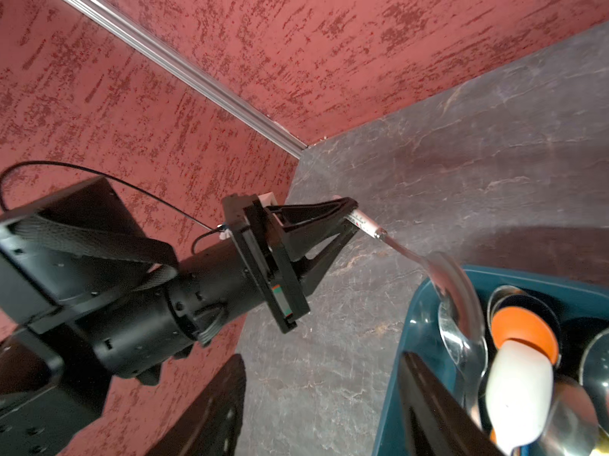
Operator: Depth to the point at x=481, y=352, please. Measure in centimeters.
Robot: 20.5 centimeters
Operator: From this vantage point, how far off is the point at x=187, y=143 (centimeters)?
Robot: 61.4 centimeters
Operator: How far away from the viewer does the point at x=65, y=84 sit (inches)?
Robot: 19.7 inches
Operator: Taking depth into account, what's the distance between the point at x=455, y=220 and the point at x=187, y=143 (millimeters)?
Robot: 580 millimeters
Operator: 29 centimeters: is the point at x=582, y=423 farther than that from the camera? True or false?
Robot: False
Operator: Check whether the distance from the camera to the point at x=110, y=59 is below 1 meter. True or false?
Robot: True
